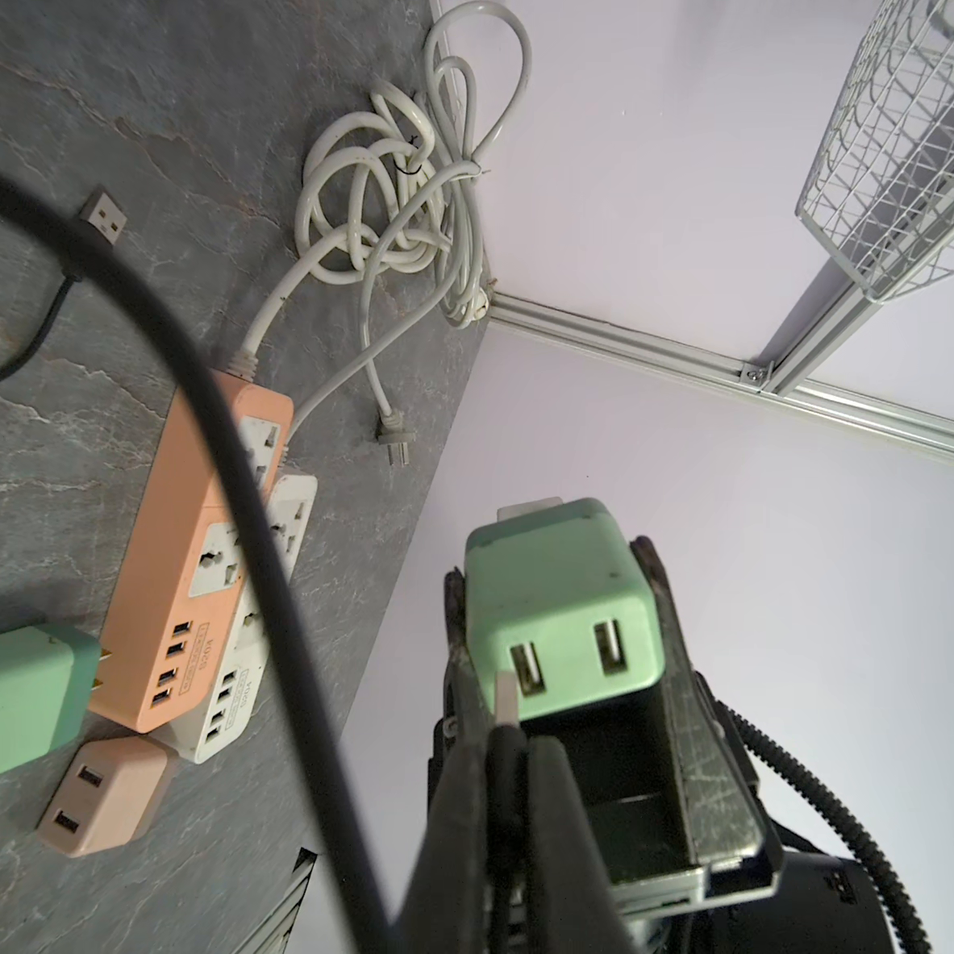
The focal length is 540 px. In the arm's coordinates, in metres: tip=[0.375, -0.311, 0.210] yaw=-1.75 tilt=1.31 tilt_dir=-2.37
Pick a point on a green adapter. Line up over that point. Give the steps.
Green adapter: at (1, 697)
Where the gripper would land: left of the picture
Offset right in the picture ≈ -0.030 m (measured in the arm's xy plane; from this camera angle, the point appears right of the landing spot)
Offset up in the picture ≈ -0.088 m
Picture right, in the arm's axes = (cos(yaw), sin(yaw)) = (cos(-1.75), sin(-1.75)) = (-0.178, -0.984)
Picture up, in the arm's axes = (-sin(yaw), cos(yaw)) = (0.984, -0.178)
Move = offset right × picture right + offset up × picture up = -0.030 × (-0.178, -0.984) + (-0.088) × (0.984, -0.178) = (-0.081, 0.045) m
New position = tip + move = (0.375, -0.311) + (-0.081, 0.045) = (0.294, -0.266) m
Distance to move = √((-0.081)² + 0.045²) = 0.093 m
Lined up to begin with (within 0.02 m)? 0.093 ≥ 0.02, so no
